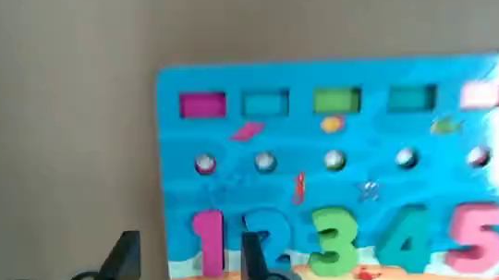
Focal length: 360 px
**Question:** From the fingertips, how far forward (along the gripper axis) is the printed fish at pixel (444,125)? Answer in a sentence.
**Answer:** The approach depth from the fingertips to the printed fish at pixel (444,125) is about 2.8 centimeters.

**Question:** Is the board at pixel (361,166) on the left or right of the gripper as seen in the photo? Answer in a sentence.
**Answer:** To grasp the board at pixel (361,166), the jaws have to slide right.

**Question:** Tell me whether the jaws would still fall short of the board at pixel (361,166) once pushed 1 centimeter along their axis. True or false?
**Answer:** true

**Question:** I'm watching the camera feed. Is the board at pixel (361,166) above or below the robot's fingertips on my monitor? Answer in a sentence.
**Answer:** In the picture, the board at pixel (361,166) is above the robot's fingertips.

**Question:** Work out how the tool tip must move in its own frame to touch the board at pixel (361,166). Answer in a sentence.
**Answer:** Shift 8.4 centimeters to the right, 3.0 centimeters up and 3.0 centimeters forward.

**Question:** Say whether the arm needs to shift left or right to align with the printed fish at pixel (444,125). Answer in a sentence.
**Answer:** Relative to the gripper, the printed fish at pixel (444,125) is on the right.

